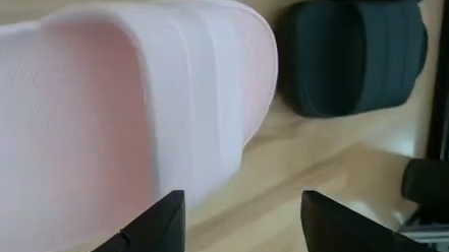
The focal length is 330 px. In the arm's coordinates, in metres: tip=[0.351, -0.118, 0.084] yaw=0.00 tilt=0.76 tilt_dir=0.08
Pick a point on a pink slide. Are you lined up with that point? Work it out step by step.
Pink slide: pixel (24, 168)
Going straight down, the gripper lands at: (190, 178)
Gap right in the image ≈ -0.045 m
Gap up in the image ≈ 0.001 m
Image right, in the arm's axes = (cos(yaw), sin(yaw)) = (cos(0.00), sin(0.00)) = (1.000, 0.000)
Image up, in the arm's axes = (-sin(yaw), cos(yaw)) = (0.000, 1.000)
Move = gap right × image right + gap up × image up = -0.045 × (1.000, 0.000) + 0.001 × (0.000, 1.000) = (-0.045, 0.001) m
New position = tip + move = (0.351, -0.118) + (-0.045, 0.001) = (0.306, -0.117) m
Length of the move = √((-0.045)² + 0.001²) = 0.045 m
Lined up (within 0.02 m)? 0.045 ≥ 0.02, so no
